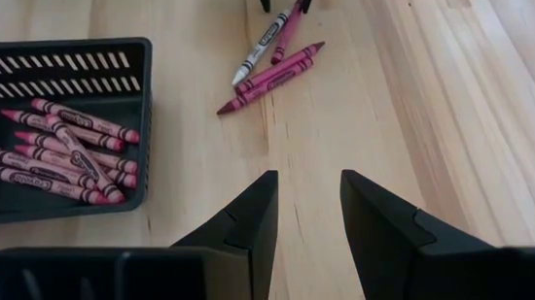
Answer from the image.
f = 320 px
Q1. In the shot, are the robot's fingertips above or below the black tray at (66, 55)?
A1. below

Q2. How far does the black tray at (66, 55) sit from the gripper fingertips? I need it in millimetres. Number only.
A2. 193

